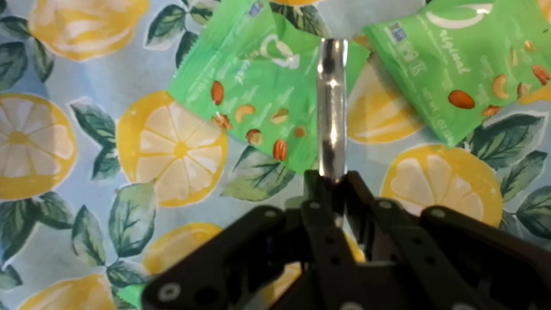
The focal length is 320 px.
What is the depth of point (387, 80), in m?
0.20
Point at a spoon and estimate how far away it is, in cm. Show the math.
Location: (332, 110)
Opposite edges: (331, 186), (332, 38)
Span in the image = sqrt((332 - 331)^2 + (186 - 38)^2) = 148 px
Physical span ≈ 7.3 cm
Distance = focal length * physical span / span in the image = 320 * 7.3 / 148 = 15.8 cm
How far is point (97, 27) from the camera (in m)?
0.20
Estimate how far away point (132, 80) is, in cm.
20.9
